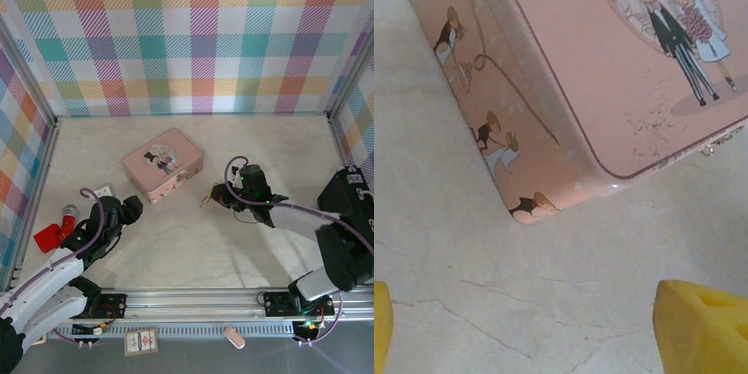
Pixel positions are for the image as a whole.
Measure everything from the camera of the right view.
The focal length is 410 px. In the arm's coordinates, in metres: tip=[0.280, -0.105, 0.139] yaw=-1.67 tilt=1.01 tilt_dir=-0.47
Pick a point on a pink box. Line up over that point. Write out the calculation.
Pink box: pixel (535, 33)
Where the gripper would land: (386, 326)
Offset right in the image ≈ 0.028 m
Offset up in the image ≈ 0.117 m
Image right, in the arm's axes = (cos(yaw), sin(yaw)) = (cos(-1.67), sin(-1.67)) = (-0.099, -0.995)
Image up, in the arm's axes = (-sin(yaw), cos(yaw)) = (0.995, -0.099)
Move = offset right × image right + offset up × image up = 0.028 × (-0.099, -0.995) + 0.117 × (0.995, -0.099) = (0.114, -0.039) m
Goal = tip + move = (0.280, -0.105) + (0.114, -0.039) = (0.394, -0.144) m
Length of the move = √(0.114² + (-0.039)²) = 0.120 m
Lined up to begin with (within 0.02 m)? 0.120 ≥ 0.02, so no
